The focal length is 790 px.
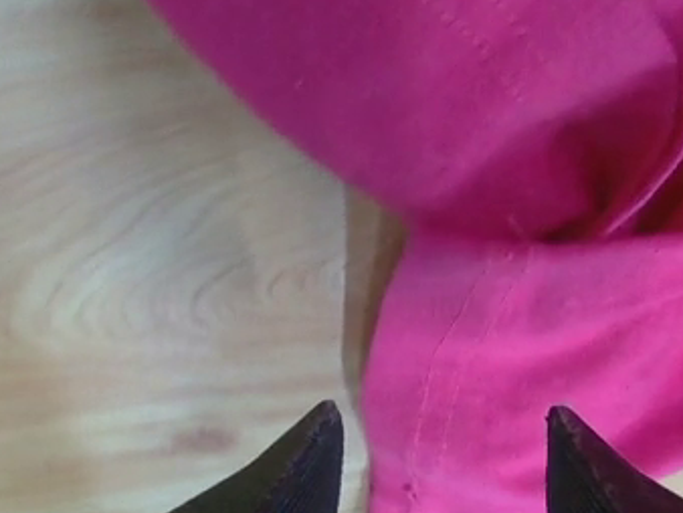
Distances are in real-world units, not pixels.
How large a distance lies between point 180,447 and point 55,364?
4.3 cm

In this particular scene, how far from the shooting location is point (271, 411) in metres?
0.198

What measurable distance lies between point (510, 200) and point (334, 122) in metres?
0.038

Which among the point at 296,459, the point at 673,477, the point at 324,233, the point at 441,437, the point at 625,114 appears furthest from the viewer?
the point at 673,477

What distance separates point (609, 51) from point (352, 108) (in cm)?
4.2

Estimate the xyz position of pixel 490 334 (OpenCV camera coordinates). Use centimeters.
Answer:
(3.2, 1.7, 16.9)

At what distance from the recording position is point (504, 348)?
0.173 metres

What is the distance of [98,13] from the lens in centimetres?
12.4

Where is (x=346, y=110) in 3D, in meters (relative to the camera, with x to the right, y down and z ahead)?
(0.001, -0.023, 0.130)

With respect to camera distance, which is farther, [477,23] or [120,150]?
[120,150]

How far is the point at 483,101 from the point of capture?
0.129 m

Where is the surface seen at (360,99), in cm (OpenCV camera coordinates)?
(0.3, -2.5, 12.8)

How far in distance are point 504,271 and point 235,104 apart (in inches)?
2.38

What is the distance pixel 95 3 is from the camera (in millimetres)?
123

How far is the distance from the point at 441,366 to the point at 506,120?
66 millimetres

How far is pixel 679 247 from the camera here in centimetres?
15.5

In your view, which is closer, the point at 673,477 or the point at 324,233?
the point at 324,233

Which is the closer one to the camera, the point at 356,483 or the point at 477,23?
the point at 477,23

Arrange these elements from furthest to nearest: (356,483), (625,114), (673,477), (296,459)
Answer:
1. (673,477)
2. (356,483)
3. (625,114)
4. (296,459)

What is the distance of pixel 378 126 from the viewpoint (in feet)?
0.433

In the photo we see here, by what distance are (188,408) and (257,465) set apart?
83 millimetres

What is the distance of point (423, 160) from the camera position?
0.449ft

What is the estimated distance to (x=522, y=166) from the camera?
142 millimetres
